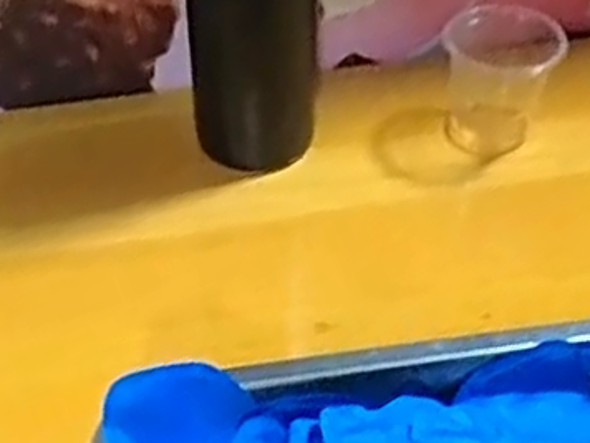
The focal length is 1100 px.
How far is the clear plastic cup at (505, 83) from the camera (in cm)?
63.1
